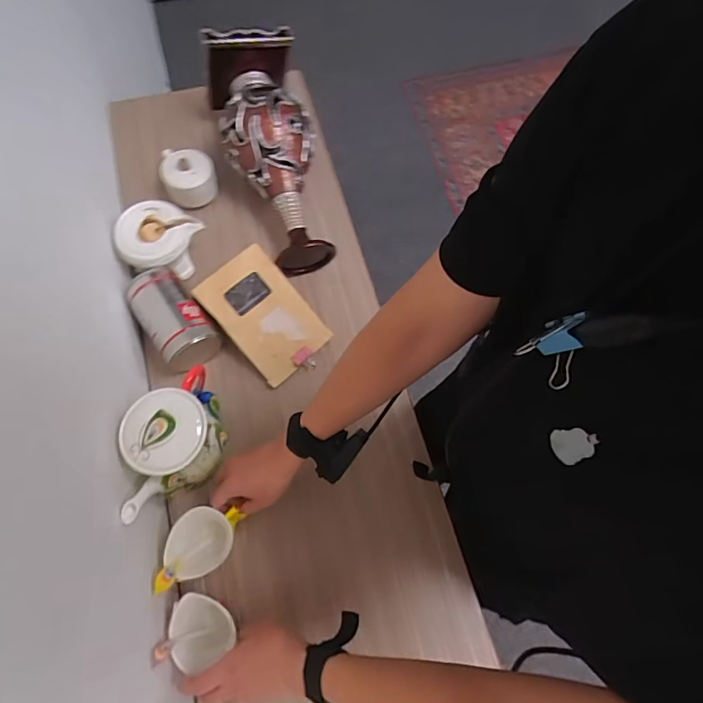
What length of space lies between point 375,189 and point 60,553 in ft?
4.530

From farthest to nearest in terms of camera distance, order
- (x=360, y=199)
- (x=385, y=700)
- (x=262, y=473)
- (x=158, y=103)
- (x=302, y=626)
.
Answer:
(x=360, y=199), (x=158, y=103), (x=302, y=626), (x=262, y=473), (x=385, y=700)

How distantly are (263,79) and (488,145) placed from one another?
45.27 inches

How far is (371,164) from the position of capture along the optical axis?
1.673 metres

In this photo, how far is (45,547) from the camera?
71.6 cm

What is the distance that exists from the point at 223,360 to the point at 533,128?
0.573 meters

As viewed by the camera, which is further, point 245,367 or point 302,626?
point 245,367

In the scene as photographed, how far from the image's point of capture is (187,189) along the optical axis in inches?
31.34

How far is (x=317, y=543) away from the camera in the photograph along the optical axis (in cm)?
67.0

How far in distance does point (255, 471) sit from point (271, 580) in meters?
0.186

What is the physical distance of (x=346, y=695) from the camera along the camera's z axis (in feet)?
1.331

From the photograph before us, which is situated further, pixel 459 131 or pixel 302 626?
pixel 459 131

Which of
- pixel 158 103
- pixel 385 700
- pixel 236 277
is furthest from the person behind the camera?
pixel 158 103

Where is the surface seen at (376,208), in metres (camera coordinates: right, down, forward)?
(0.089, -0.501, 1.632)

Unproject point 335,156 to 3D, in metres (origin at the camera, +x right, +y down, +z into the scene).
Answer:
(-0.057, -0.690, 1.653)

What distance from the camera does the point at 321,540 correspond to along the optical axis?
0.671m

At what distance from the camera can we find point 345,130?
1.666 metres

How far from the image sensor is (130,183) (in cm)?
105.9

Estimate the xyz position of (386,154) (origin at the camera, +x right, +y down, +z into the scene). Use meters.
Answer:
(0.128, -0.716, 1.692)

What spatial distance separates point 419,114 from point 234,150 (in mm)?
1231

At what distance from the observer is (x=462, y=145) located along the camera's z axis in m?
1.723

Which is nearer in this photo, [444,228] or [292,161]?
[292,161]

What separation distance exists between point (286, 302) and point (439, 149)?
4.089 ft
